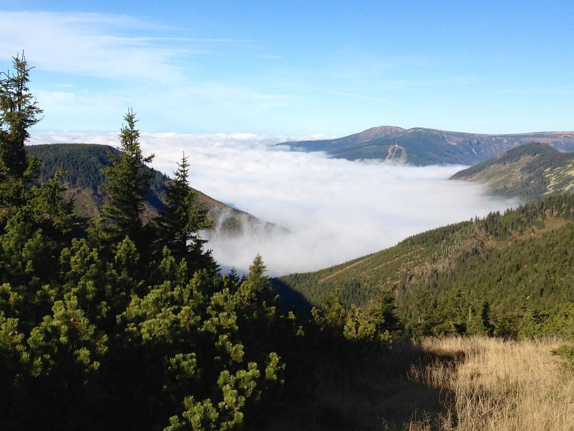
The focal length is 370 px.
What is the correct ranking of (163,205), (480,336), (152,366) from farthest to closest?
(163,205) > (480,336) > (152,366)

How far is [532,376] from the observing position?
8727 millimetres

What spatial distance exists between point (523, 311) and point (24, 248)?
70893mm

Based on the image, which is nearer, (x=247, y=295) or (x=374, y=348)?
(x=247, y=295)

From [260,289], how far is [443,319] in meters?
53.4

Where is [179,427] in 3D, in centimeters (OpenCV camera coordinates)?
(-136, 269, 467)

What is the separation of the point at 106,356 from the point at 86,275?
4178 mm

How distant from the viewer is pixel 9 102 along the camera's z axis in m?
22.6

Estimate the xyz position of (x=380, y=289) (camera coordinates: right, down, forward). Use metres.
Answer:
(14.05, 11.11, 55.03)

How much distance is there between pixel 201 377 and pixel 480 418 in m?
4.98

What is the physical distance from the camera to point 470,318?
4947cm

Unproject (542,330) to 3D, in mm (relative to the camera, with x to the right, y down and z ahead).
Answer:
(23039, 10344, 33188)

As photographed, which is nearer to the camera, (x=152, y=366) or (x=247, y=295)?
(x=152, y=366)

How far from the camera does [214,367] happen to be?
6082 mm

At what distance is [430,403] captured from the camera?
26.7ft

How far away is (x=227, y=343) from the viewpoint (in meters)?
6.26

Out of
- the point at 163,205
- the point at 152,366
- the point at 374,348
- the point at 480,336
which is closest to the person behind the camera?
the point at 152,366

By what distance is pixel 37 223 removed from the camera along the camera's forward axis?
18.3 m

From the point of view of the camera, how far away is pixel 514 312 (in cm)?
5872

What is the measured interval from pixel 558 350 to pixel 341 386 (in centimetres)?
562

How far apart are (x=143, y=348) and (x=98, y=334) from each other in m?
0.76

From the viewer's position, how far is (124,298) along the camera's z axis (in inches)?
328

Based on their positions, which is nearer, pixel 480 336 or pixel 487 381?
pixel 487 381
